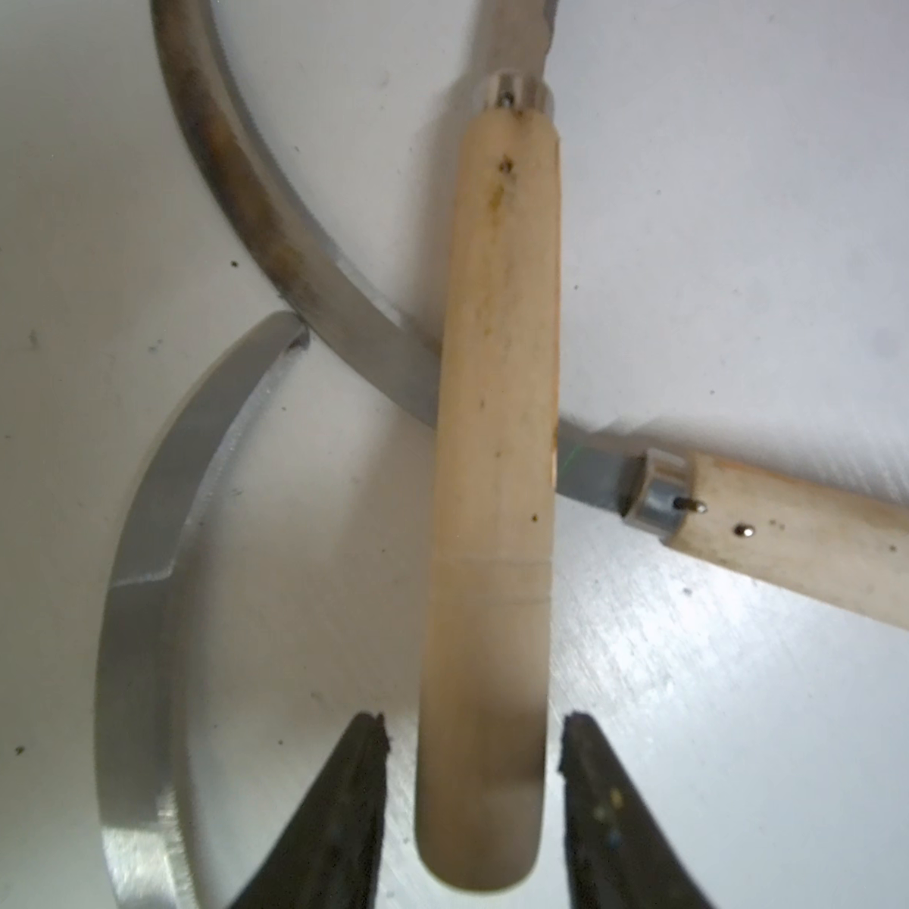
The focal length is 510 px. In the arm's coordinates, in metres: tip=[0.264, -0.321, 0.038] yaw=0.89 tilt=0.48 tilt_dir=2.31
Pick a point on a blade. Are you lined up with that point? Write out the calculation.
Blade: pixel (317, 279)
Where the gripper would land: (475, 740)
Error right in the picture ≈ -0.033 m
Error up in the picture ≈ 0.087 m
Picture right, in the arm's axes = (cos(yaw), sin(yaw)) = (cos(0.89), sin(0.89)) = (0.629, 0.777)
Picture up, in the arm's axes = (-sin(yaw), cos(yaw)) = (-0.777, 0.629)
Move = error right * picture right + error up * picture up = -0.033 * (0.629, 0.777) + 0.087 * (-0.777, 0.629) = (-0.088, 0.029) m
Target = tip + move = (0.264, -0.321) + (-0.088, 0.029) = (0.176, -0.292) m
Length of the move = sqrt((-0.088)^2 + 0.029^2) = 0.093 m
Lined up (within 0.02 m)? 0.093 >= 0.02, so no
